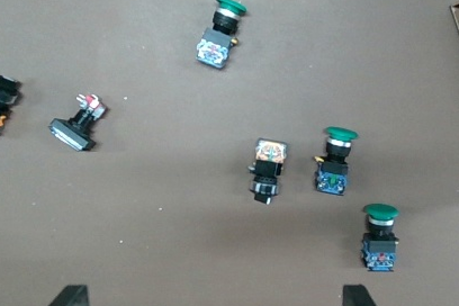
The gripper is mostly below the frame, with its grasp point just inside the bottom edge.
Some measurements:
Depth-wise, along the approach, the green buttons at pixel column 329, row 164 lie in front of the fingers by 35.6 centimeters.
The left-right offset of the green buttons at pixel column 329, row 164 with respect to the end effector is 11.9 centimeters to the right.
